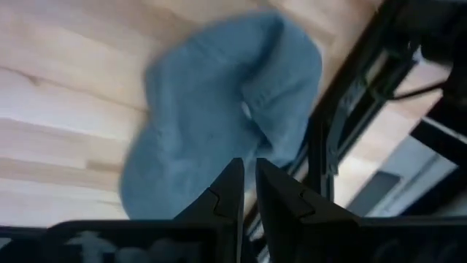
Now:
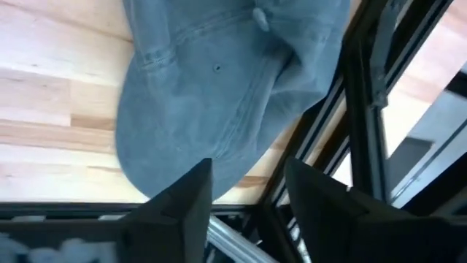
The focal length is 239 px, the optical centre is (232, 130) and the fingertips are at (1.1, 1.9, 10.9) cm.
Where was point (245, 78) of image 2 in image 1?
[231, 147]
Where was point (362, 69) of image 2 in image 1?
[321, 143]
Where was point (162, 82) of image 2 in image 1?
[168, 149]
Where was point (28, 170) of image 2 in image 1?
[42, 200]
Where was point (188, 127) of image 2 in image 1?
[184, 180]
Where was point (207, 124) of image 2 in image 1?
[199, 179]
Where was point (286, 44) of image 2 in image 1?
[262, 131]
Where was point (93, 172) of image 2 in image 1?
[96, 204]
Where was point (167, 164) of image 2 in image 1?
[163, 203]
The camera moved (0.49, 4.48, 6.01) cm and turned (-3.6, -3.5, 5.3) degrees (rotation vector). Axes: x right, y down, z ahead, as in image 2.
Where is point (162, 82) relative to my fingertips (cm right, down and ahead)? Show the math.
In image 1: (168, 149)
Lens distortion: small
With the camera's turn undone = (168, 149) rotated by (3.6, 3.5, -5.3) degrees = (185, 139)
Parallax in y = 139 - 82 = 57 px
Pixels from centre = 139 - 130 = 9 px
Depth = (focal length · move down - pixels from centre · move ahead) / parallax = (239 · 4.48 - 9 · 6.01) / 57 = (1070.72 - 54.09) / 57 = 1016.63 / 57 = 17.8 cm
Right of the camera = (x - centre x) · depth / focal length = (162 - 232) · 17.8 / 239 = -5.2 cm
Down from the camera = (y - centre y) · depth / focal length = (82 - 130) · 17.8 / 239 = -3.6 cm
From the fingertips = (right, down, depth) - fingertips = (-5.2, -3.6, 17.8) - (1.1, 1.9, 10.9) = (-6.3, -5.5, 6.9) cm
Between the fingers? no
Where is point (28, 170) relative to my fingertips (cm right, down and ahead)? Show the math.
In image 1: (42, 200)
Lens distortion: small
With the camera's turn undone = (42, 200) rotated by (3.6, 3.5, -5.3) degrees = (74, 197)
Parallax in x = 74 - 28 = 46 px
Pixels from centre = 74 - 232 = -158 px
Depth = (focal length · move right - pixels from centre · move ahead) / parallax = (239 · 0.49 - (-158) · 6.01) / 46 = (117.11 - (-949.58)) / 46 = 1066.69 / 46 = 23.2 cm
Right of the camera ≈ -20.0 cm
Down from the camera ≈ 4.0 cm
From the fingertips = (right, down, depth) - fingertips = (-20.0, 4.0, 23.2) - (1.1, 1.9, 10.9) = (-21.1, 2.1, 12.3) cm
Between the fingers? no
